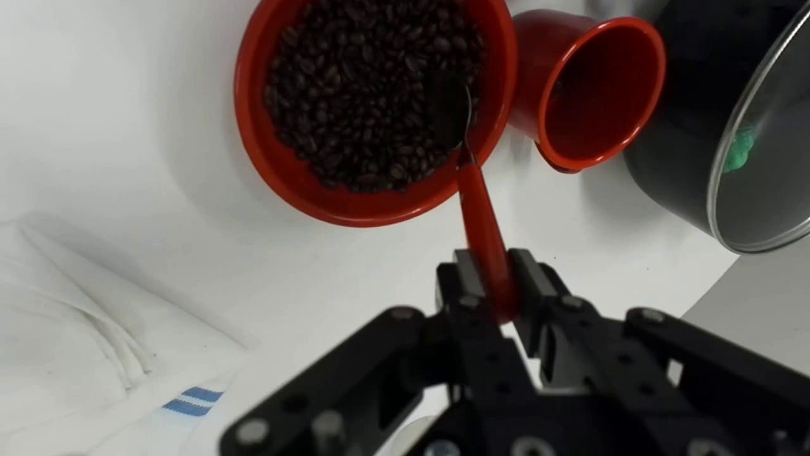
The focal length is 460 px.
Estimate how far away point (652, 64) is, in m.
0.272
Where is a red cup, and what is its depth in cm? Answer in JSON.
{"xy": [591, 64], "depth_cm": 31.0}
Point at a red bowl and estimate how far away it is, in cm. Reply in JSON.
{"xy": [342, 208], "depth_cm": 28.3}
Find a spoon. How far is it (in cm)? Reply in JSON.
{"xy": [479, 232], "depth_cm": 17.2}
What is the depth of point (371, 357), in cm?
10.5
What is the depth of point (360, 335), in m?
0.114
